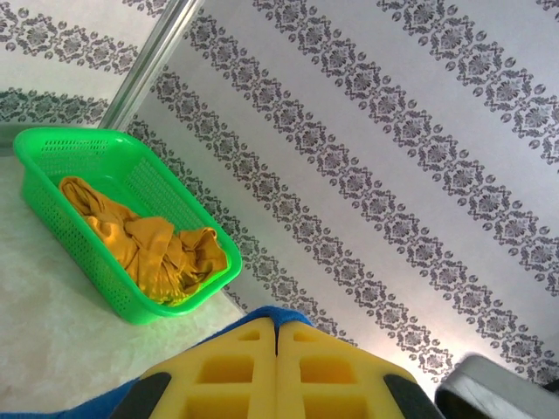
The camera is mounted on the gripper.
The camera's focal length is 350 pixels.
* **distance camera to the point at x=378, y=284 (cm):** 66.6
* **more distant: the point at x=162, y=372 or the point at x=490, y=295:** point at x=490, y=295
* **deeper object, the point at x=351, y=168 vs the point at x=265, y=365:** point at x=351, y=168
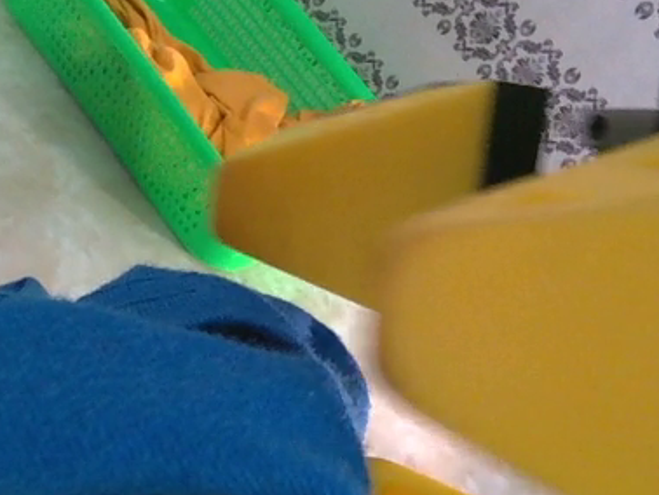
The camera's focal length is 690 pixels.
* **distance camera to the point at x=286, y=94 (cm):** 63.0
* **more distant: the point at x=523, y=42 or the point at x=140, y=86:** point at x=523, y=42
* **deeper object, the point at x=370, y=152 vs the point at x=257, y=114:** point at x=257, y=114
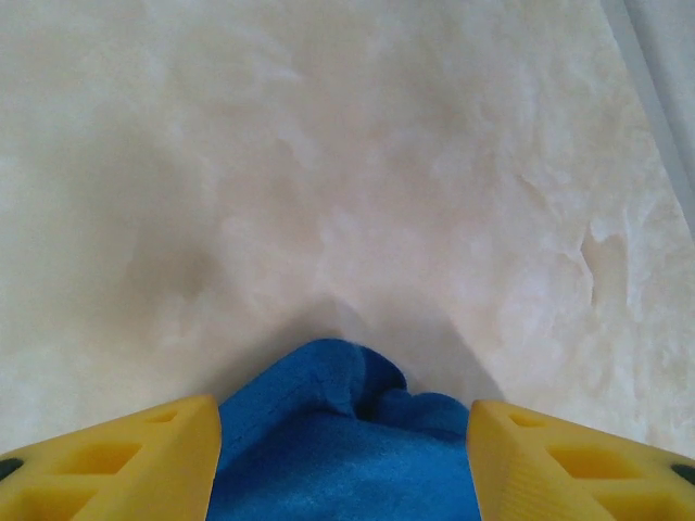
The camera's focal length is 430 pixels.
* **distance camera to the point at x=584, y=353 (cm):** 18.7
* **more distant: the point at x=513, y=172 or the point at x=657, y=125:** point at x=657, y=125
* **deeper object, the point at x=413, y=127 vs the point at x=591, y=321:** point at x=591, y=321
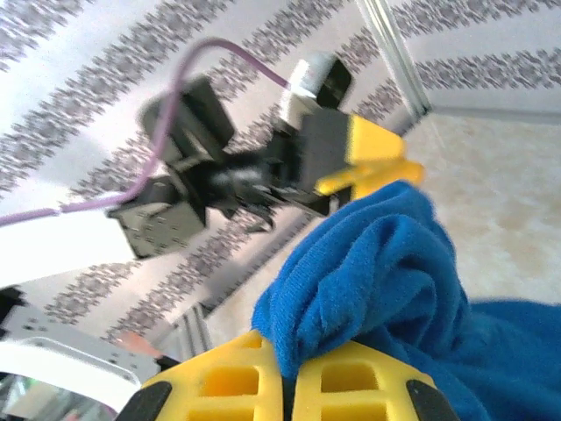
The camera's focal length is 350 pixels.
* **distance camera to the point at x=319, y=132 (cm):** 23.3
* **more distant: the point at x=533, y=224 or the point at x=340, y=298:** point at x=533, y=224
* **deeper object, the point at x=502, y=224 vs the point at x=451, y=165:** point at x=451, y=165
